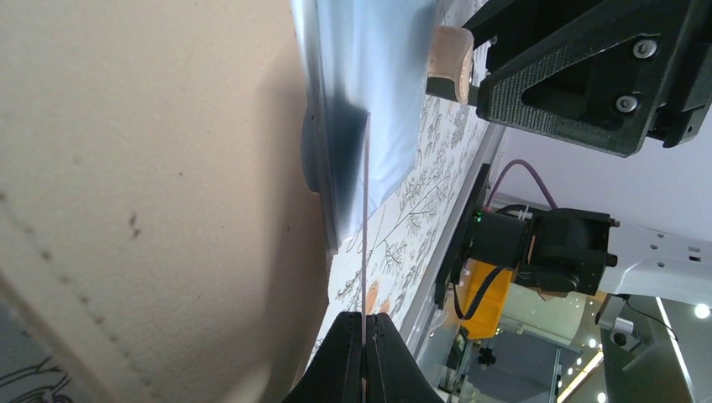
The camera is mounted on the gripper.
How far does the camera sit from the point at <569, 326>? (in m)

About 3.380 m.

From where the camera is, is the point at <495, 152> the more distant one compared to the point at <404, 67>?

Yes.

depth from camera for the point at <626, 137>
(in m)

About 0.152 m.

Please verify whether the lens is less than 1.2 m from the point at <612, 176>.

Yes.

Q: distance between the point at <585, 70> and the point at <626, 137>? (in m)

About 0.034 m.

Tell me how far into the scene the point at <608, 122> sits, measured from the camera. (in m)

About 0.153 m.

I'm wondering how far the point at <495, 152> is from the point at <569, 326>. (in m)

About 3.553 m.

